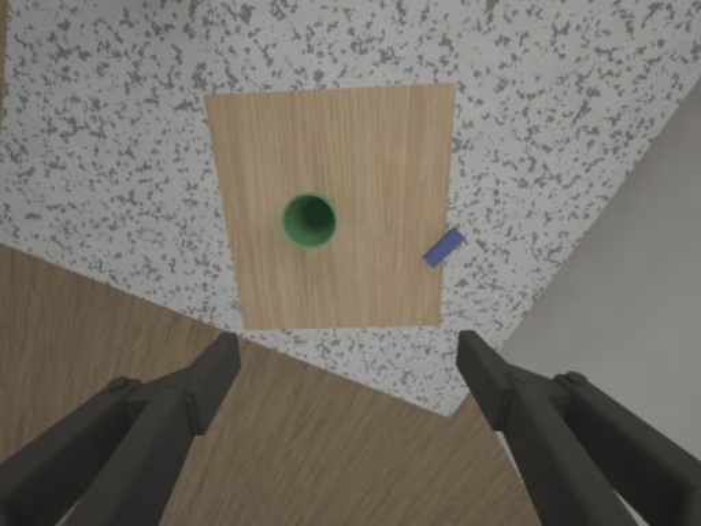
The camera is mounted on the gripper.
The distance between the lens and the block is 43 centimetres.
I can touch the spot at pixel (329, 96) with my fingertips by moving 2 centimetres to the left, 16 centimetres up and 34 centimetres forward.
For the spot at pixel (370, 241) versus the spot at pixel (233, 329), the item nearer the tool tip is the spot at pixel (370, 241).
